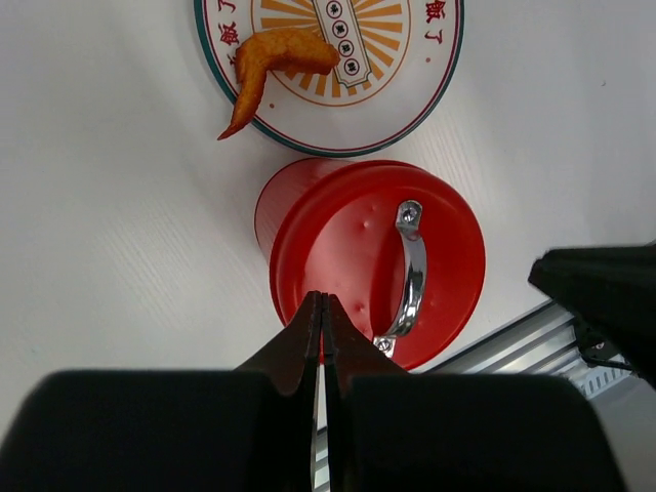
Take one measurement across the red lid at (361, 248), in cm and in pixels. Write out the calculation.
Real span ≈ 10.4 cm
Opposite edges: (285, 219), (478, 293)
Span in the image = √((478 − 285)² + (293 − 219)²) = 207 px
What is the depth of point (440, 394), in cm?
3.3
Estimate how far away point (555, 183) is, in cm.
39.1
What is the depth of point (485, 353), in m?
0.42
